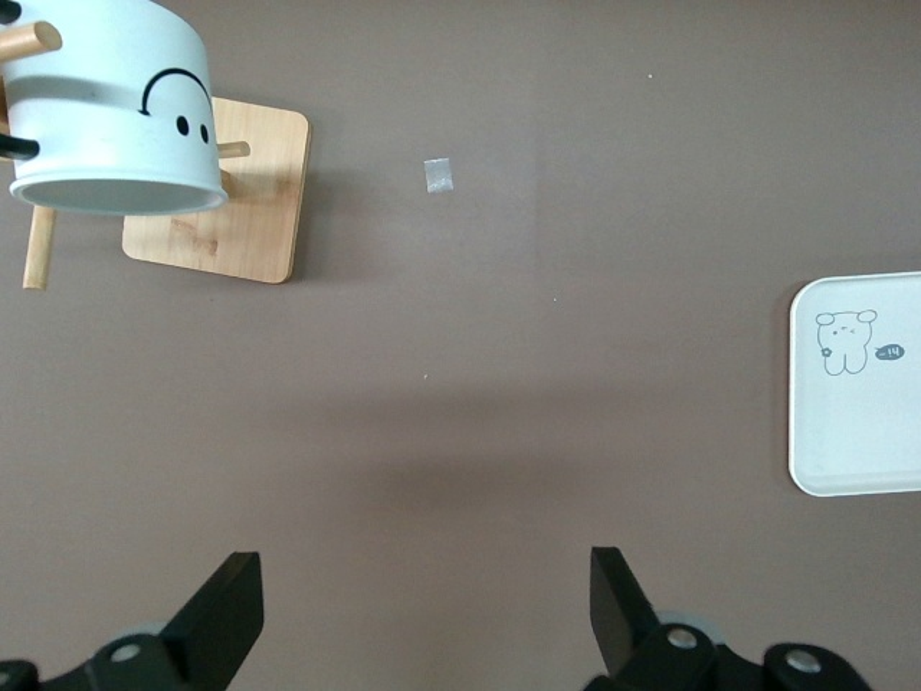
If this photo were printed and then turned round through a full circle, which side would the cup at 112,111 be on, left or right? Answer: left
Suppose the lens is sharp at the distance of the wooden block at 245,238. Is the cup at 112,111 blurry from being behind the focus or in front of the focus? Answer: in front of the focus
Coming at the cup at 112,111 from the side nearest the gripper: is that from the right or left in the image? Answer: right
